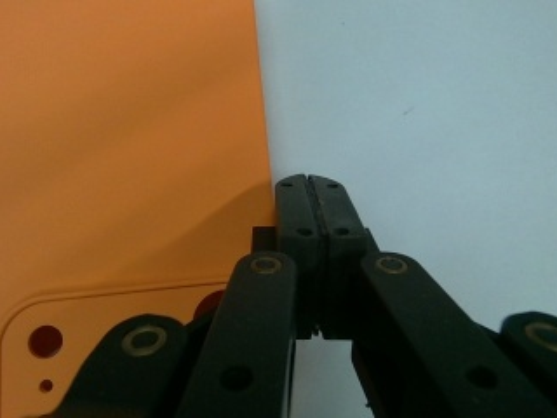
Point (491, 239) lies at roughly 13 cm from the camera.
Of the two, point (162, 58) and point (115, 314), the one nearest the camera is point (115, 314).
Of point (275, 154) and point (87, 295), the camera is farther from point (275, 154).
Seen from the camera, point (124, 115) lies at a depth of 10 cm.
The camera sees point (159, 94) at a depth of 11 cm.
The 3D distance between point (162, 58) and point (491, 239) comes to 12 cm.
